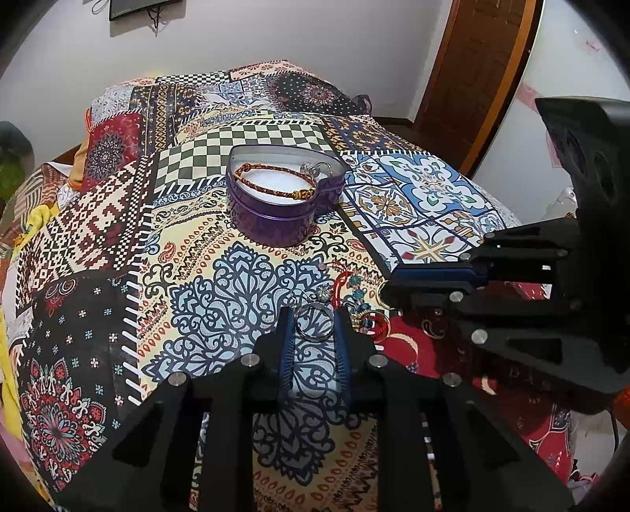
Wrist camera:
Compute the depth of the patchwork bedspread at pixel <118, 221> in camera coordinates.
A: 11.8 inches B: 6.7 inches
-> B
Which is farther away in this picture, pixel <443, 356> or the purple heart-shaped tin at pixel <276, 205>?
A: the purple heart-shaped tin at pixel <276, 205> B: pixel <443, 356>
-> A
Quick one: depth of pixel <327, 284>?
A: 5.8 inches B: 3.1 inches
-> A
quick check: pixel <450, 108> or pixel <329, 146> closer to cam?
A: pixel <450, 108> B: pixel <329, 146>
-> B
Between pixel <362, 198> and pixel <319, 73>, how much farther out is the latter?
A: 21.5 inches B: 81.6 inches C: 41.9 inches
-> C
